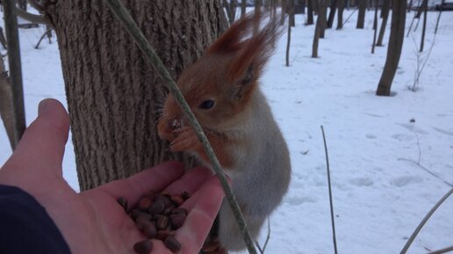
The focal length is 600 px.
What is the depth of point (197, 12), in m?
0.518
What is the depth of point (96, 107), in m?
0.518
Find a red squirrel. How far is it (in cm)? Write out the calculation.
Location: (234, 124)
Edges: (231, 25), (243, 247)
Span in the image = √((243 − 231)² + (247 − 25)²) = 222 px
Actual span ≈ 20.0 cm
Depth = focal length × actual span / span in the image = 600 × 20.0 / 222 = 54.1 cm
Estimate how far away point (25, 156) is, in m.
0.429
